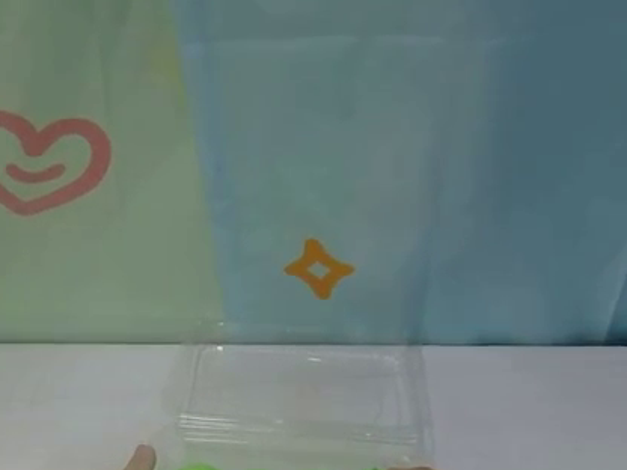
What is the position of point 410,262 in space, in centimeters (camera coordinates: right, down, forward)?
(8.7, 2.8, 69.0)

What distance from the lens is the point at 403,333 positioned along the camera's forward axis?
0.733m

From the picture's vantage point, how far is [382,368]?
2.354 ft

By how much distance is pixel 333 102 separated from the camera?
59.8 centimetres

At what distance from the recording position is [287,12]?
55.5 cm

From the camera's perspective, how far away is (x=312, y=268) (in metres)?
0.696

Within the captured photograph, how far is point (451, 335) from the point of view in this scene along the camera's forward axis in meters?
0.742

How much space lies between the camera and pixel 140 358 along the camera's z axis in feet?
2.319

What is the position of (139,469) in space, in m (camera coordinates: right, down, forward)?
(-0.127, 0.193, 0.522)

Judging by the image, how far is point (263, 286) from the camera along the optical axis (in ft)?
2.347

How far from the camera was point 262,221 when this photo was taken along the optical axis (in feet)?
2.196

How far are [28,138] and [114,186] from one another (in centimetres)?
8.4

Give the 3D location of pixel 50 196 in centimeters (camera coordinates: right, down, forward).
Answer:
(-23.2, -3.9, 64.7)
